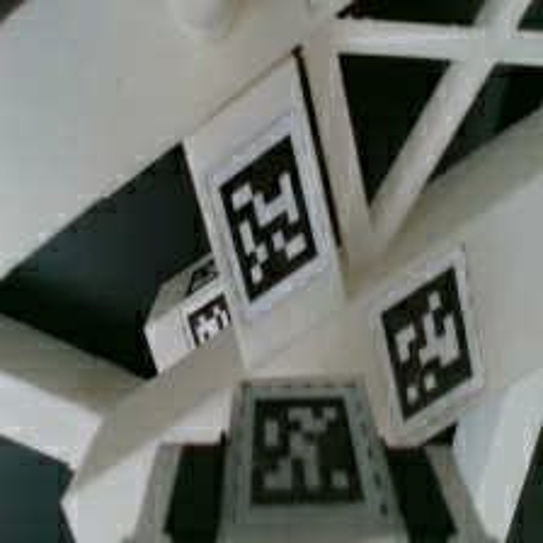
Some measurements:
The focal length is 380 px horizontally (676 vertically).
What are the coordinates, in cm, of the black-and-white square tag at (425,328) in a camera-centered frame with axes x right, y down, z forward?
4.0, 0.9, 10.2
